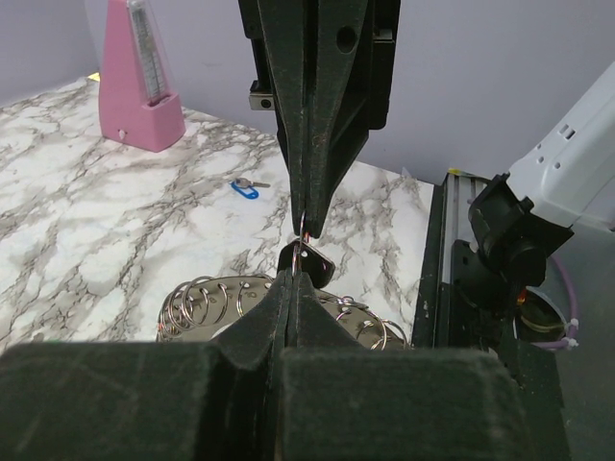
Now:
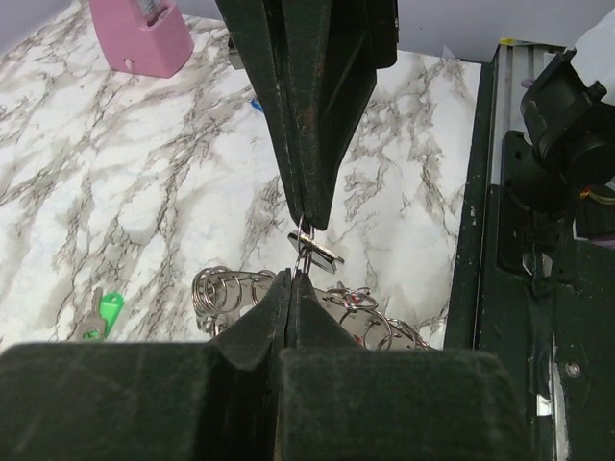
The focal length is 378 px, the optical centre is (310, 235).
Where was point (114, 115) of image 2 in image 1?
[97, 175]
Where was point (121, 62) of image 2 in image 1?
[115, 132]
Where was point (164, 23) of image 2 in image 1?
[164, 107]
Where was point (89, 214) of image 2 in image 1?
[49, 259]
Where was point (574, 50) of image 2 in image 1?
[508, 173]
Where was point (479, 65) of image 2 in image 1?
[432, 185]
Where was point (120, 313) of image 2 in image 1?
hidden
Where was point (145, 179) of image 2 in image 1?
[116, 234]
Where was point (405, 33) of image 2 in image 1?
[372, 152]
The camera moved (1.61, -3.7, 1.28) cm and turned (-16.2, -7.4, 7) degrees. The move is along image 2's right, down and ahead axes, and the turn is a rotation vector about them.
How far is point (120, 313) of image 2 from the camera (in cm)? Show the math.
In image 1: hidden, so can't triangulate
Estimated depth ≈ 34.6 cm
